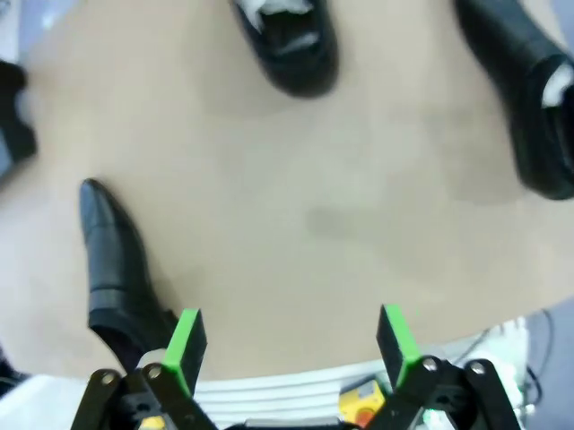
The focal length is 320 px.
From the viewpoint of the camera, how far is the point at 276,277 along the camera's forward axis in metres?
0.356

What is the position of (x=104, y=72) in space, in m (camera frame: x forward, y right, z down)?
(0.350, -0.237, -0.195)

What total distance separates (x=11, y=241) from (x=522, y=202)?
789 millimetres

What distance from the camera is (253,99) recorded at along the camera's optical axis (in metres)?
0.322

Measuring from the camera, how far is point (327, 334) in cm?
35.8

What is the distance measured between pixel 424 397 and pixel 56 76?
21.53 inches

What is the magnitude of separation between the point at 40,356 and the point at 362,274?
2.191 ft

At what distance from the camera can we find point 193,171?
0.351m

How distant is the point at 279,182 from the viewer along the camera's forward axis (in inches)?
13.15

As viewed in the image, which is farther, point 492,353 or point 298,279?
point 492,353

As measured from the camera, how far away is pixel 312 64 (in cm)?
22.4

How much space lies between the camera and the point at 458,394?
0.270 ft

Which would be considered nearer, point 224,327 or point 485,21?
point 485,21

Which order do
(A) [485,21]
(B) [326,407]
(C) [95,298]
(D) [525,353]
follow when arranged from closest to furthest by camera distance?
(A) [485,21] < (C) [95,298] < (D) [525,353] < (B) [326,407]

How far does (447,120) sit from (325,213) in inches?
6.24

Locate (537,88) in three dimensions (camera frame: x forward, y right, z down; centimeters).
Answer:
(18.6, 19.8, -10.5)

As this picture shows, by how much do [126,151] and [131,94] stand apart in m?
0.072

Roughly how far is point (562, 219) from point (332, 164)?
27.7cm

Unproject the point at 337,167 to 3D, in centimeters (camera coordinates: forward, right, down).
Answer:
(31.9, 5.1, -5.3)

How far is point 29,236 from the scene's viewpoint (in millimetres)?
439

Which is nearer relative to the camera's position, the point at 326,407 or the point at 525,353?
the point at 525,353

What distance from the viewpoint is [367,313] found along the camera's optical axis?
34.3 cm

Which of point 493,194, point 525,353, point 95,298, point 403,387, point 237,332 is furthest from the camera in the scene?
point 525,353
